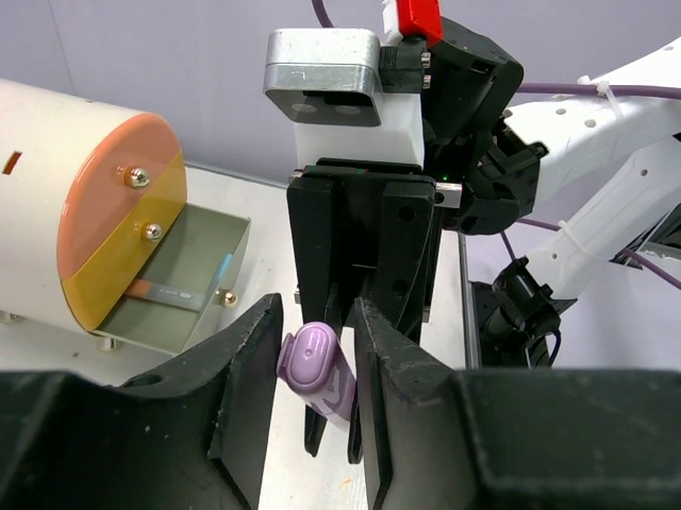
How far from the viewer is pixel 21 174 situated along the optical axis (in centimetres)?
33.5

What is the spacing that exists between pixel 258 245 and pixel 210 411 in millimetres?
584

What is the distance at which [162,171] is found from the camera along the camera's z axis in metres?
0.46

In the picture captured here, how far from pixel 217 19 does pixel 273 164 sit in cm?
25.4

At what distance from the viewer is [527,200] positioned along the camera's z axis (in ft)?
0.98

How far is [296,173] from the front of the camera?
194 millimetres

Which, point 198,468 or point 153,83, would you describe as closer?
point 198,468

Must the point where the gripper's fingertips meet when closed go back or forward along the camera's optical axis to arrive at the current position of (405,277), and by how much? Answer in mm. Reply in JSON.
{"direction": "forward", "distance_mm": 33}

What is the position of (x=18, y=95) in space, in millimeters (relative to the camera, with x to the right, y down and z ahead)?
(-297, -155, 390)

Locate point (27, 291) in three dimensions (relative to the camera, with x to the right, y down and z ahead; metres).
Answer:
(-0.274, 0.029, 0.371)

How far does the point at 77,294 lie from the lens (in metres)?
0.37

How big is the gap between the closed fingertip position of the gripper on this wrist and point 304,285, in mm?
45

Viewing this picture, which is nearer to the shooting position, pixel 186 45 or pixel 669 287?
pixel 186 45

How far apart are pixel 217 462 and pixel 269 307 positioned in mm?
57

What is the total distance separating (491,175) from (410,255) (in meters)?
0.13

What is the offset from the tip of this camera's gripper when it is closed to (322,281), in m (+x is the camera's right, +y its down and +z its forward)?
(0.001, -0.007, 0.041)

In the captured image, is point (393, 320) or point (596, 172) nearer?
point (393, 320)

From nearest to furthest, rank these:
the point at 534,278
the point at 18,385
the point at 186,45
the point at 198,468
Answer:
the point at 18,385 → the point at 198,468 → the point at 534,278 → the point at 186,45

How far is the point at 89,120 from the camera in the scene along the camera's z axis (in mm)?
377

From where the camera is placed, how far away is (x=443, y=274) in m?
0.68

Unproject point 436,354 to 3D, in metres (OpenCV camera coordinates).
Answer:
(0.023, 0.021, 0.092)

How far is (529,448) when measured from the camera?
36 millimetres

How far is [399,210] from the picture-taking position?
0.17 metres

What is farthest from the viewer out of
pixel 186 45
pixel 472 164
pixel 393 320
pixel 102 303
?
pixel 186 45

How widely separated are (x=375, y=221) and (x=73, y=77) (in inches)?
30.66

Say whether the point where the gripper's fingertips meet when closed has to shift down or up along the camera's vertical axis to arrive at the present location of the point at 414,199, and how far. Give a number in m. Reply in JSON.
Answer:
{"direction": "up", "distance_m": 0.041}

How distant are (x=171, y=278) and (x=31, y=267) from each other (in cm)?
20.1
